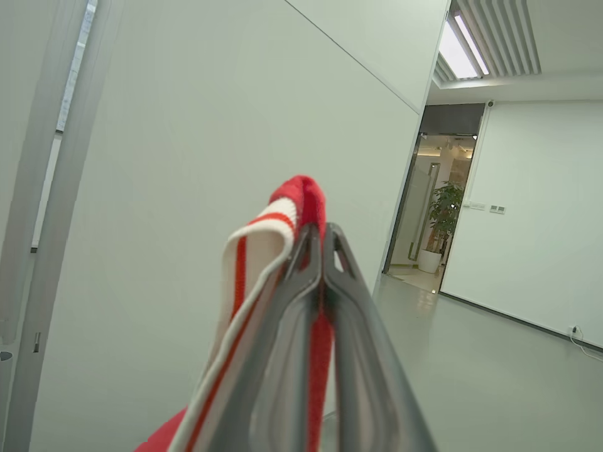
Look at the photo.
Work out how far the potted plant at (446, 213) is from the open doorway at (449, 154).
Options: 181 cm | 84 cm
84 cm
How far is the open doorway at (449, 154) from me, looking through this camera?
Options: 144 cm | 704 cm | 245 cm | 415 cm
415 cm
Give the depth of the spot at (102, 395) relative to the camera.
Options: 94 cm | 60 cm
60 cm
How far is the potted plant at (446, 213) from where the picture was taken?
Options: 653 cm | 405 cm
405 cm
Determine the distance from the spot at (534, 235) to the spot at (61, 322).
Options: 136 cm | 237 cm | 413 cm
413 cm
